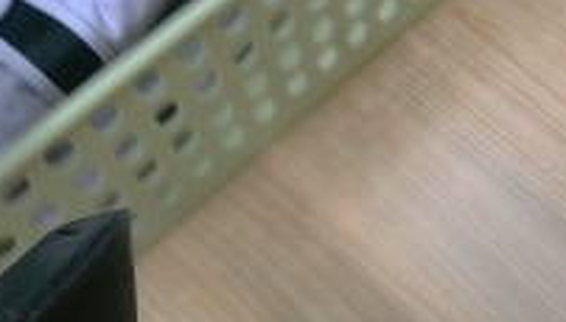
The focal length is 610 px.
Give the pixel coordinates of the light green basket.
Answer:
[273,40]

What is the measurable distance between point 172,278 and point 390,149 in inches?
3.62

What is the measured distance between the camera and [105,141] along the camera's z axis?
16.9 centimetres

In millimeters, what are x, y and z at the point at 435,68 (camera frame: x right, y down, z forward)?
(59, -35, 238)

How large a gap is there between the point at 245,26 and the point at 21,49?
0.068 m

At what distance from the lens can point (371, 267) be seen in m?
0.203

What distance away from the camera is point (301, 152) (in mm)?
231

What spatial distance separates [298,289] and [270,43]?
0.081m

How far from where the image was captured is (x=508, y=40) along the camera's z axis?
0.781 ft

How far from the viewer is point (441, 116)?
0.227 m

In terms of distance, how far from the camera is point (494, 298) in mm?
190

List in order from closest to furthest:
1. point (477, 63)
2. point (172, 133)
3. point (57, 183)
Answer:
1. point (57, 183)
2. point (172, 133)
3. point (477, 63)

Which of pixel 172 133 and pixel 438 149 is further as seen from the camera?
pixel 438 149

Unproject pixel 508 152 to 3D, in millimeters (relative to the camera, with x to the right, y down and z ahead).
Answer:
(80, -3, 214)

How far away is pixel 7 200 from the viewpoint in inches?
6.22

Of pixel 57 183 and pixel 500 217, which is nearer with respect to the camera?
pixel 57 183

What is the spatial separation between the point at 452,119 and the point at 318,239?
0.068 meters

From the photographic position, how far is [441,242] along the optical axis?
7.97 inches
